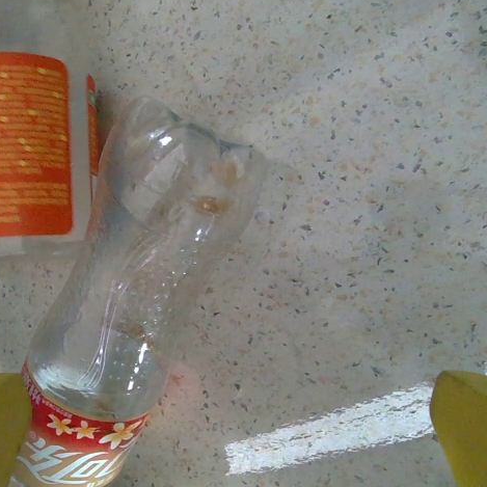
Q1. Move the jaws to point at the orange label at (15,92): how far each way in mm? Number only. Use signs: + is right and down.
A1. (-82, -55)

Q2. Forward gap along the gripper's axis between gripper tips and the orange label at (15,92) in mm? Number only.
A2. 97

